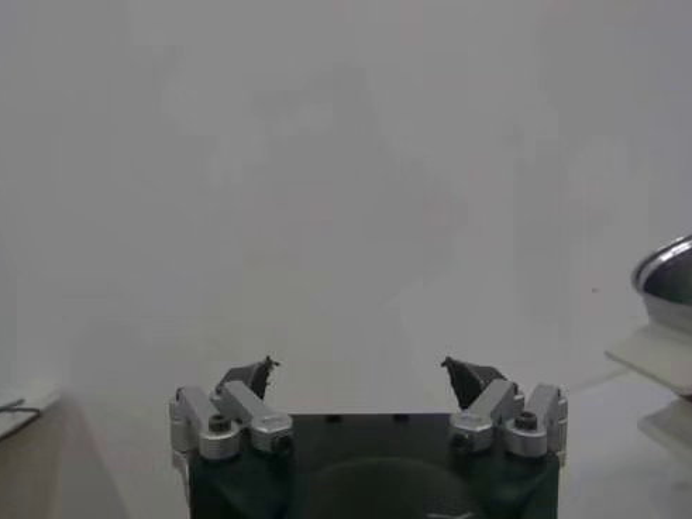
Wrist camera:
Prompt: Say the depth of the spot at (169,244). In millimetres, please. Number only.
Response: 606

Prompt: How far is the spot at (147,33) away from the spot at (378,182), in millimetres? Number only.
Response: 347

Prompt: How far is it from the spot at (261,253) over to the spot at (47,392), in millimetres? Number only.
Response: 350

